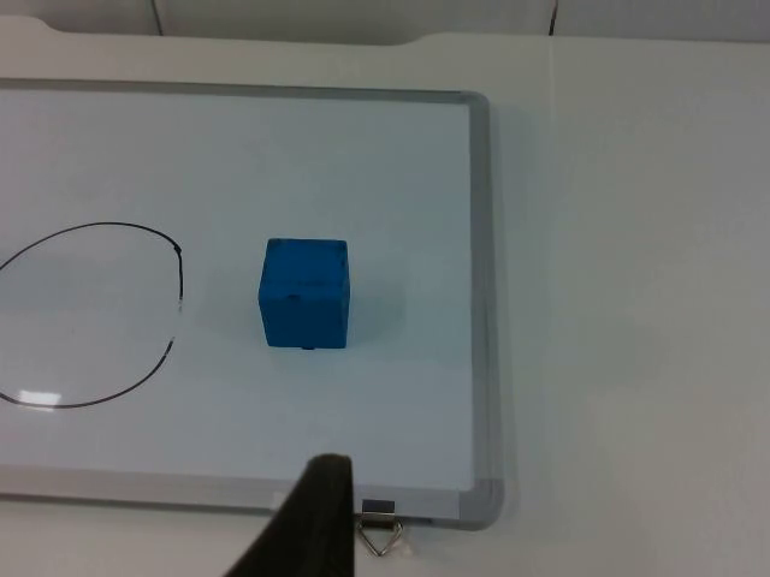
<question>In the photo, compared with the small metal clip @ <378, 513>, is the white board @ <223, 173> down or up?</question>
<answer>Up.</answer>
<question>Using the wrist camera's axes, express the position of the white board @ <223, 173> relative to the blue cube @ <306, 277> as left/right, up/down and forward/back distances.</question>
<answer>Left 8.0 cm / up 8.8 cm / forward 14.7 cm.</answer>
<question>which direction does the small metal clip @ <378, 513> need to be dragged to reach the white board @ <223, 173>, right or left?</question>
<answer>Left.</answer>
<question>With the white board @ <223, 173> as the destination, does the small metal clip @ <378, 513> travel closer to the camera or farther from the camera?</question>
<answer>Farther.</answer>
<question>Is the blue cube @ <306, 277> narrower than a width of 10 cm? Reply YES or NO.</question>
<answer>YES.</answer>
